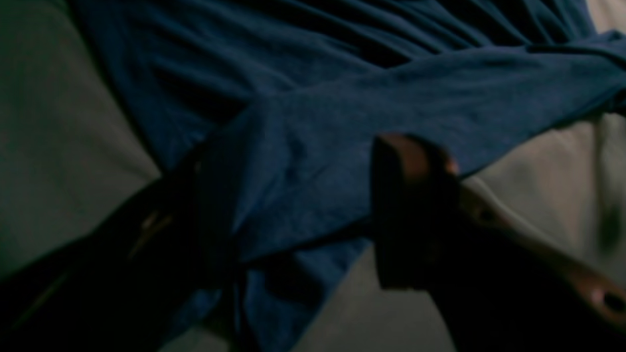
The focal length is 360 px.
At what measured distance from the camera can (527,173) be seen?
29.3 cm

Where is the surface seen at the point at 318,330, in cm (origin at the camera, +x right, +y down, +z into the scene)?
(0.3, 8.3, 18.9)

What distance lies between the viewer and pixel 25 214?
15.6 cm

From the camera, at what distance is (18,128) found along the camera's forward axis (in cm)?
16.5

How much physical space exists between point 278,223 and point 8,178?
122 millimetres

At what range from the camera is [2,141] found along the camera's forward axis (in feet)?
0.53

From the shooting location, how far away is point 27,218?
6.11 inches

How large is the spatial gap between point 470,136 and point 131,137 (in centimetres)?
22.7

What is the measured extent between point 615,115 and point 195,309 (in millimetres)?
452

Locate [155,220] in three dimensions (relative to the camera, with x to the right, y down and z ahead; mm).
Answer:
(-34, 10, 78)

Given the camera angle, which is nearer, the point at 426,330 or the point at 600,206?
the point at 426,330

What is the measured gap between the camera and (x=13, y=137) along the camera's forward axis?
16.3 centimetres

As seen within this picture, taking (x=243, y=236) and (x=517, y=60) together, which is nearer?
(x=243, y=236)

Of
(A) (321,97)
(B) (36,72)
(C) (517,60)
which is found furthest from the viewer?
(C) (517,60)

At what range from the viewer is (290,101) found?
22.0 cm

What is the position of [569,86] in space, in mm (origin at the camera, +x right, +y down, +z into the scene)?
(231, -81, 327)

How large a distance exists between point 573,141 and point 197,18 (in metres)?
0.34

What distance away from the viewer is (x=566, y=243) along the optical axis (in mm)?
289

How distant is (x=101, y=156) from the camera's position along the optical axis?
0.572 ft

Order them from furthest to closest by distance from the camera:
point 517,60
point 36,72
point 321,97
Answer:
1. point 517,60
2. point 321,97
3. point 36,72

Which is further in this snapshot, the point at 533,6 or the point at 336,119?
the point at 533,6

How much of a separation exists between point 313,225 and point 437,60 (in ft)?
0.56

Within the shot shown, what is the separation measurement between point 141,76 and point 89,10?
0.04 metres
